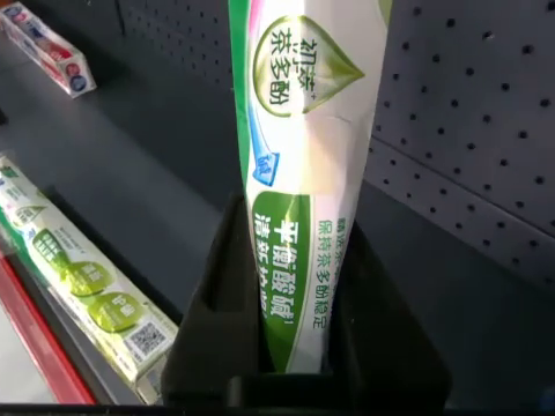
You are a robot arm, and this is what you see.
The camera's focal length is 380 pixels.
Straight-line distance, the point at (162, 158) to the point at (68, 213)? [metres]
approximately 0.111 m
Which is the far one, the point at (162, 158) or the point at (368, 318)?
the point at (162, 158)
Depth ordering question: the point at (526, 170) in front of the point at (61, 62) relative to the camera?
yes
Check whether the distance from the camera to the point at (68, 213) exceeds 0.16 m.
yes
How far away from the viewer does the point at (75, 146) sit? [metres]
approximately 0.414 m
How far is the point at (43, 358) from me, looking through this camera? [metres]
approximately 0.261 m
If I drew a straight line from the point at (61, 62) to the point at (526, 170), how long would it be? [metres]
approximately 0.487 m
